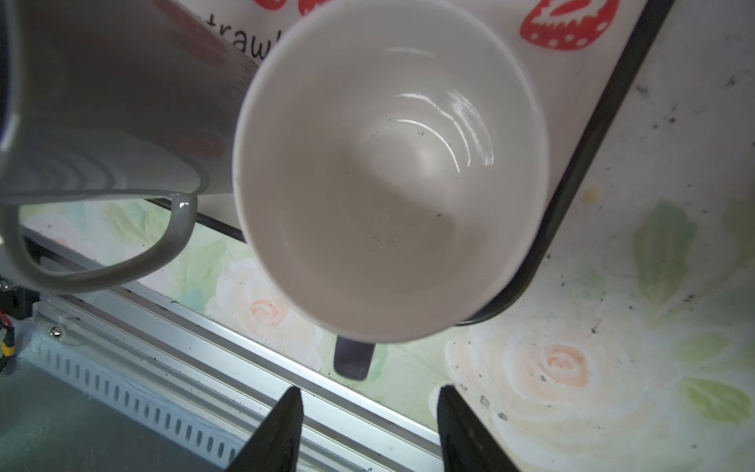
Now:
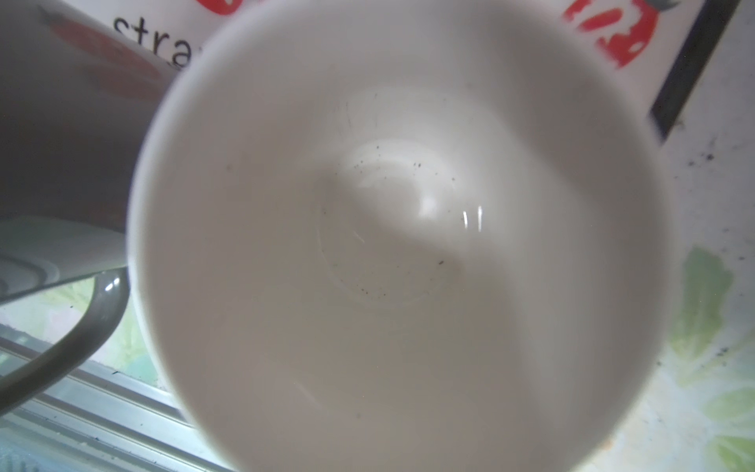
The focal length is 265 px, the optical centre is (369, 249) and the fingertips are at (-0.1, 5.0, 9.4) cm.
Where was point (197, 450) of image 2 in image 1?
[232, 371]
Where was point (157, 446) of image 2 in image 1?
[201, 368]
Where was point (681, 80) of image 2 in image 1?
[638, 45]
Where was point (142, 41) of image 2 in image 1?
[213, 30]
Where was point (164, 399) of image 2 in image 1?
[210, 327]
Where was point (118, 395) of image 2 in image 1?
[173, 322]
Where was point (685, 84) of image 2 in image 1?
[642, 49]
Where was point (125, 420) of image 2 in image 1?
[177, 343]
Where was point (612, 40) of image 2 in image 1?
[582, 21]
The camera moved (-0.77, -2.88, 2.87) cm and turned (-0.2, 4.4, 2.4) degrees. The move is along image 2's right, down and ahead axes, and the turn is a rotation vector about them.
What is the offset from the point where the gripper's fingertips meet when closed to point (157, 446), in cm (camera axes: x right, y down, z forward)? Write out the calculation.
Same point in image 1: (201, 368)
Lens distortion: small
Without the rotation = (201, 368) rotated by (0.2, -4.4, -2.4) degrees = (177, 381)
Shift in y = 381 − 446 = -65 px
Pixels from centre = 381 − 249 = 132 px
Depth = (focal length × move down − pixels from centre × move ahead) ÷ shift = (265 × (-2.88) − 132 × 2.87) ÷ (-65) = (-763.2 − 378.84) ÷ (-65) = -1142.04 ÷ (-65) = 17.6 cm
Right of the camera ≈ -14.2 cm
Down from the camera ≈ 12.3 cm
From the fingertips = (right, down, depth) − fingertips = (-14.2, 12.3, 17.6) − (-0.1, 5.0, 9.4) = (-14.1, 7.3, 8.2) cm
Between the fingers? no
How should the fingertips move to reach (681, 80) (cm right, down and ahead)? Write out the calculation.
Same point in image 1: (638, 45)
Lens distortion: small
Without the rotation = (638, 45) rotated by (0.2, -4.4, -2.4) degrees = (592, 48)
Shift in x = 592 − 681 = -89 px
Pixels from centre = 592 − 369 = 223 px
Depth = (focal length × move right − pixels from centre × move ahead) ÷ shift = (265 × (-0.77) − 223 × 2.87) ÷ (-89) = (-204.05 − 640.01) ÷ (-89) = -844.06 ÷ (-89) = 9.5 cm
Right of the camera ≈ 11.1 cm
Down from the camera ≈ -5.7 cm
From the fingertips = (right, down, depth) − fingertips = (11.1, -5.7, 9.5) − (-0.1, 5.0, 9.4) = (11.2, -10.7, 0.1) cm
Between the fingers? no
